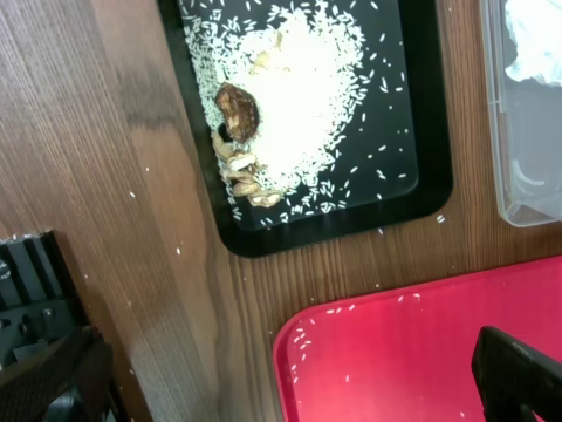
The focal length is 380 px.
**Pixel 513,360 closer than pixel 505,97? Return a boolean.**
True

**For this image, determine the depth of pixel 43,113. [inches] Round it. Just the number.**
12

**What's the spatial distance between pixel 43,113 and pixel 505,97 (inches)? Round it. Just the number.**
15

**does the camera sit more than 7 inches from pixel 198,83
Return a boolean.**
True

